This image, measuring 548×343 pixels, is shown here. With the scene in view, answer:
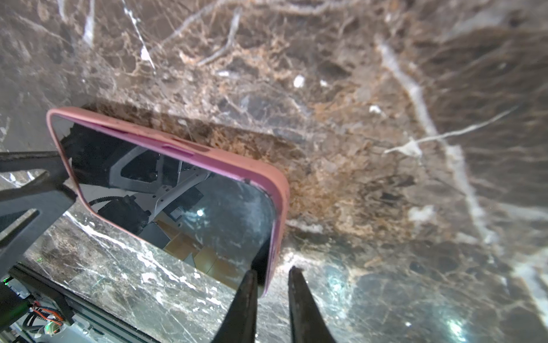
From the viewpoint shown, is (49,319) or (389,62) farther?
(49,319)

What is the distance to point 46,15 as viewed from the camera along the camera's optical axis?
98 mm

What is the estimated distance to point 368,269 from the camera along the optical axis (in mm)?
93

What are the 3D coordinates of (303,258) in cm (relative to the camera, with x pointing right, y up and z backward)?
(1.6, -4.5, -10.5)

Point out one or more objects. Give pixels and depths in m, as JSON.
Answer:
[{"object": "pink phone case", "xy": [278, 201], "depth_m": 0.078}]

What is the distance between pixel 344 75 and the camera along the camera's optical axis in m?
0.066

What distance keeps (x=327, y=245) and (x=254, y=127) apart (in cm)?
6.5

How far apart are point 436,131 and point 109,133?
13.9 centimetres

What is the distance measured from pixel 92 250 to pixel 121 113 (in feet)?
0.548

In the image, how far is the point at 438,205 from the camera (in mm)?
72

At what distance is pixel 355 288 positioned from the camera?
10.1 cm

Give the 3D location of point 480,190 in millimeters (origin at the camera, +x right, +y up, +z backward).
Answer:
(72, -7, -66)

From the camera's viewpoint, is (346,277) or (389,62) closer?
(389,62)

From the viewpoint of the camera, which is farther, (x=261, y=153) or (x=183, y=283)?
(x=183, y=283)

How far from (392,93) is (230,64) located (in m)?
0.061

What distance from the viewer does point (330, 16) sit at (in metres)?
0.061

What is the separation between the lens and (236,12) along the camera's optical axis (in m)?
0.070

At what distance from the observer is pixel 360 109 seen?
0.069 metres
